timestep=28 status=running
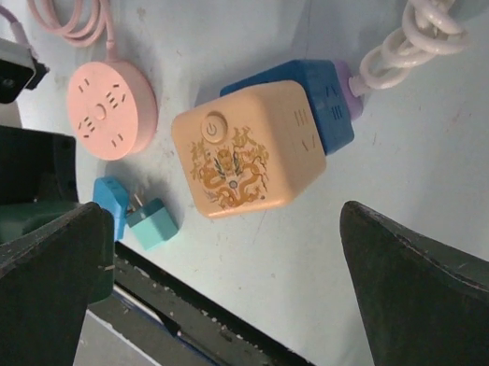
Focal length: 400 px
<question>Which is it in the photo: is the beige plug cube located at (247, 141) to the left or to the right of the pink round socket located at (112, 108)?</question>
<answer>Right.</answer>
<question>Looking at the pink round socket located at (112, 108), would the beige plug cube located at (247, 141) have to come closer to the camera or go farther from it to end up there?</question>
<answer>Farther.</answer>
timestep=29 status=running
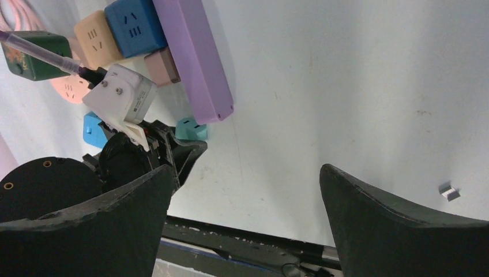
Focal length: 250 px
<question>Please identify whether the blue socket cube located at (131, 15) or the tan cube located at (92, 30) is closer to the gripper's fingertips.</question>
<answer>The blue socket cube.</answer>
